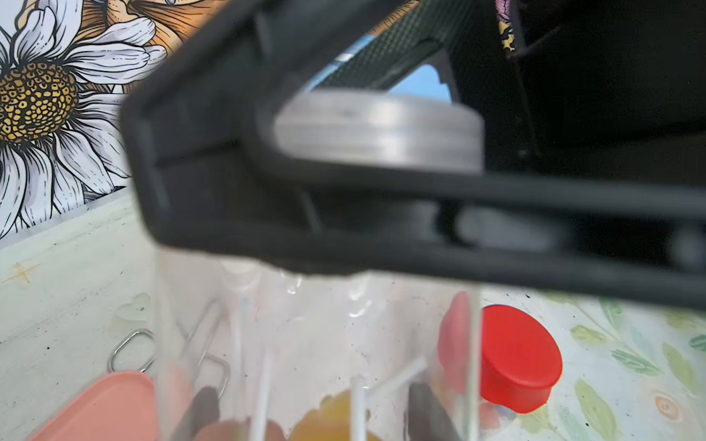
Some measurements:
<question>In this photo, does the surface at (508, 346) lie less than 60 centimeters from the point the shot was taken from?</question>
<answer>Yes</answer>
<question>Estimate the distance between the camera and the surface at (86, 40). Reply in plain English.</question>
<answer>Seen from the camera, the surface at (86, 40) lies at a depth of 39 centimeters.</answer>
<question>From the camera, how far is the surface at (122, 176)? Reply in plain English.</question>
<answer>From the lens, the surface at (122, 176) is about 50 centimeters away.</answer>
<question>Between the surface at (518, 355) and the surface at (15, 198), how much farther out is the latter? Reply in plain English.</question>
<answer>From the viewpoint, the surface at (15, 198) is farther than the surface at (518, 355) by approximately 12 centimeters.</answer>
<question>what's the real distance the surface at (15, 198) to the surface at (508, 346)
Reply in plain English.</question>
<answer>Between the surface at (15, 198) and the surface at (508, 346), the distance is 56 centimeters.</answer>
